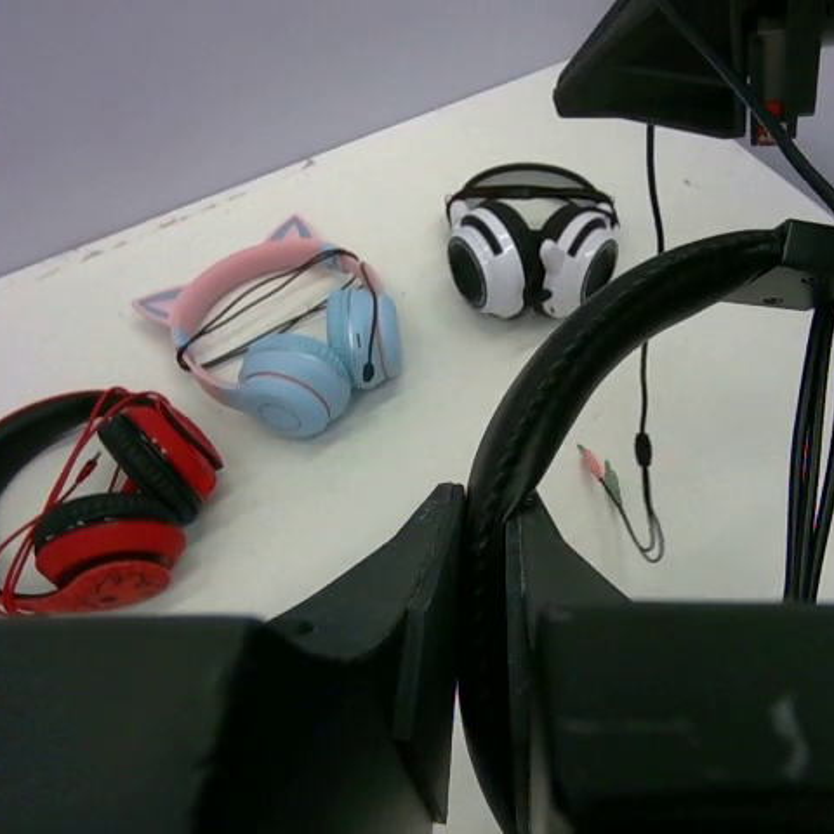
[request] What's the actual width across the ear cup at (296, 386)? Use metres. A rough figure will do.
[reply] About 0.08 m.
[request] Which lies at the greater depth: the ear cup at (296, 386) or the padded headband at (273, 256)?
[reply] The padded headband.
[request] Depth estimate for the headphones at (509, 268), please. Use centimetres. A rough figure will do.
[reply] About 56 cm.
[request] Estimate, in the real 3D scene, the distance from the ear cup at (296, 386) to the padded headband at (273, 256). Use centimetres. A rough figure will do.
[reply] About 19 cm.
